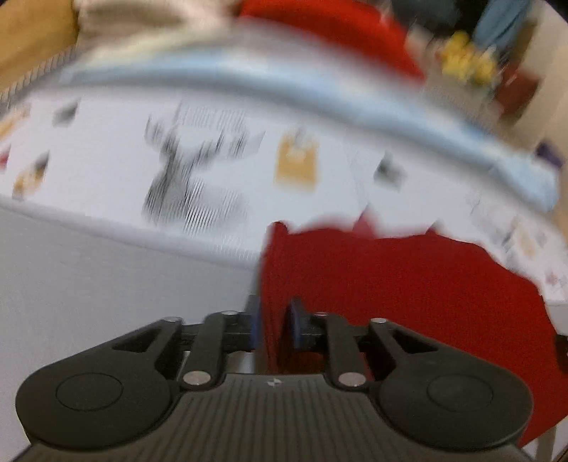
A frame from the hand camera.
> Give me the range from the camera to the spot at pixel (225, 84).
Around 19.7 in.
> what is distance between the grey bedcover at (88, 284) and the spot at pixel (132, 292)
That's roughly 1.9 in.
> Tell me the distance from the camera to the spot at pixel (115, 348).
Around 2.7 in.
